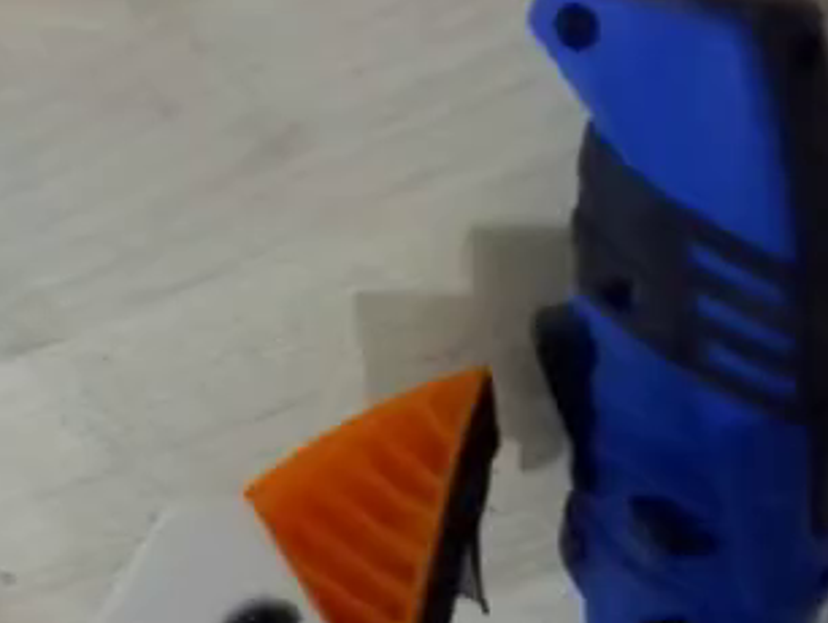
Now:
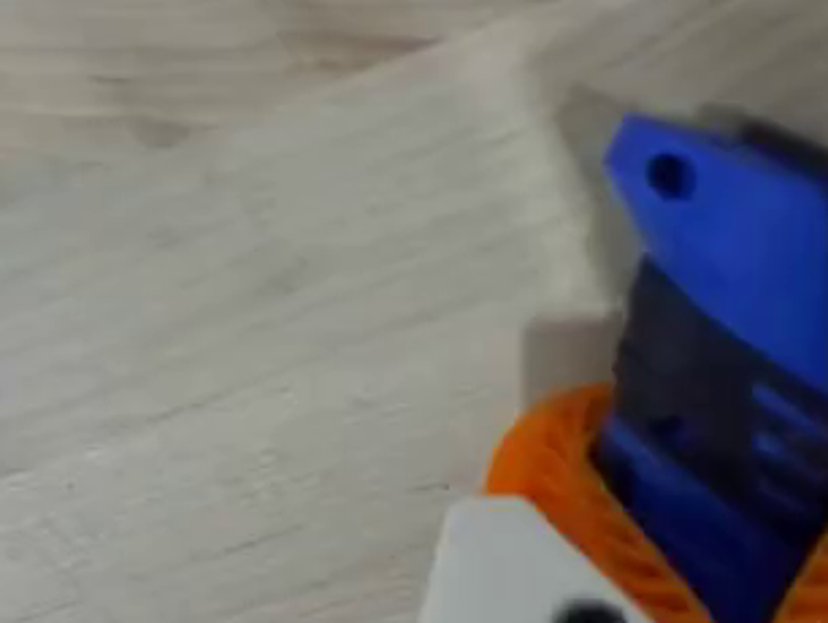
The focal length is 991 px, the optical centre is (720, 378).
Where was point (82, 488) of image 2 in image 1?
[115, 358]
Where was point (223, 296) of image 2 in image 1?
[222, 165]
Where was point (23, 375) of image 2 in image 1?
[48, 248]
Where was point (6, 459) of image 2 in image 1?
[44, 330]
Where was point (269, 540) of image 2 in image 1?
[289, 408]
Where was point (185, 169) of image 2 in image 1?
[173, 36]
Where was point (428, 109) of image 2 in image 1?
out of view
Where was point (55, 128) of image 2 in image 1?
out of view
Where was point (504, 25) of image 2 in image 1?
out of view
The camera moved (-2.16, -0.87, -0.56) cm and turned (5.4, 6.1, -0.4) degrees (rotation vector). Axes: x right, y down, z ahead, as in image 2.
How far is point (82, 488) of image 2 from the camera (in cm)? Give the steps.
In image 1: (115, 358)
Lens distortion: small
Without the rotation = (115, 358) rotated by (-5.4, -6.1, 0.4) degrees = (-42, 449)
Shift in x = -42 − 82 = -124 px
Pixels from centre = -42 − 720 = -762 px
Depth = (focal length × move right − pixels from centre × move ahead) / shift = (991 × (-2.16) − (-762) × (-0.56)) / (-124) = (-2140.56 − 426.72) / (-124) = -2567.28 / (-124) = 20.7 cm
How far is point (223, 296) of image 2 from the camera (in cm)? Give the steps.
In image 1: (222, 165)
Lens distortion: small
Without the rotation = (222, 165) rotated by (-5.4, -6.1, 0.4) degrees = (93, 247)
Shift in x = 93 − 223 = -130 px
Pixels from centre = 93 − 720 = -627 px
Depth = (focal length × move right − pixels from centre × move ahead) / shift = (991 × (-2.16) − (-627) × (-0.56)) / (-130) = (-2140.56 − 351.12) / (-130) = -2491.68 / (-130) = 19.2 cm
